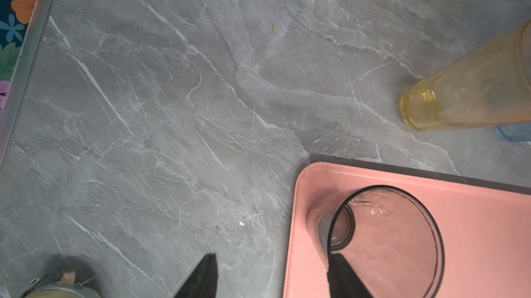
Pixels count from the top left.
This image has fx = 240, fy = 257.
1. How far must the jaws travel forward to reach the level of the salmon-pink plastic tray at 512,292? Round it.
12 centimetres
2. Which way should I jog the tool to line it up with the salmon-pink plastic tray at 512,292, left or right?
right
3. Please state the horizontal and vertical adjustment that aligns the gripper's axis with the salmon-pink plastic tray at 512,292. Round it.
29 centimetres to the right / 21 centimetres down
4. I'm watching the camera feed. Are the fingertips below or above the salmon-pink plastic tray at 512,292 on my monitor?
above
